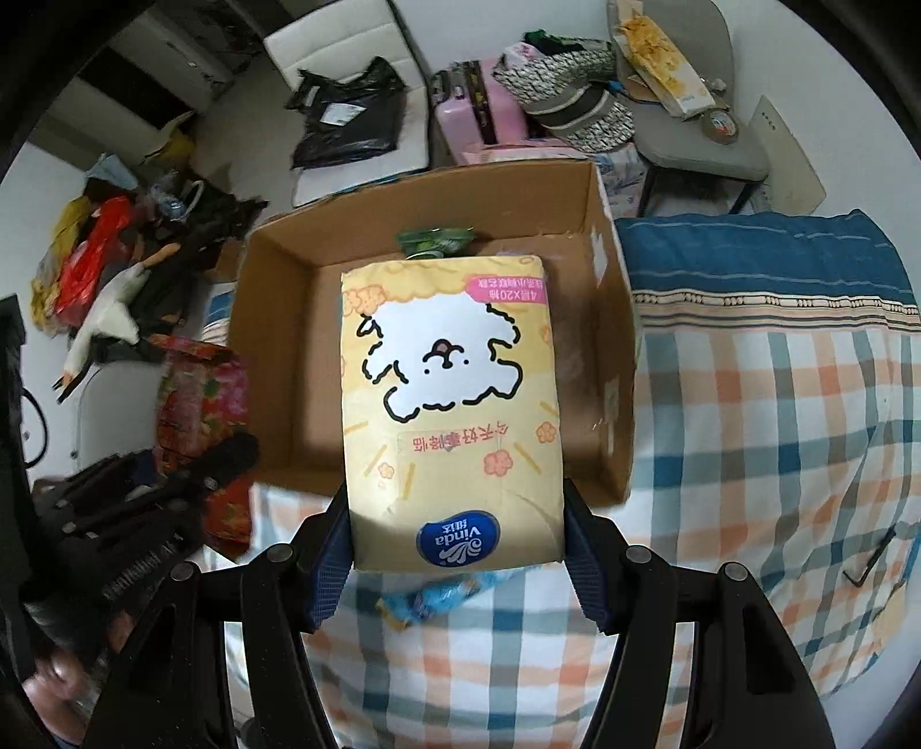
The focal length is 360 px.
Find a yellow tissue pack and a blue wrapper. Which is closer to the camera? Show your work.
Yellow tissue pack: pixel (449, 398), depth ≈ 8.9 cm
Blue wrapper: pixel (438, 594), depth ≈ 28.1 cm
Depths: 8.9 < 28.1
Answer: yellow tissue pack
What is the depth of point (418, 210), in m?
0.29
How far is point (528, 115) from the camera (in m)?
0.70
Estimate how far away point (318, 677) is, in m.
0.31
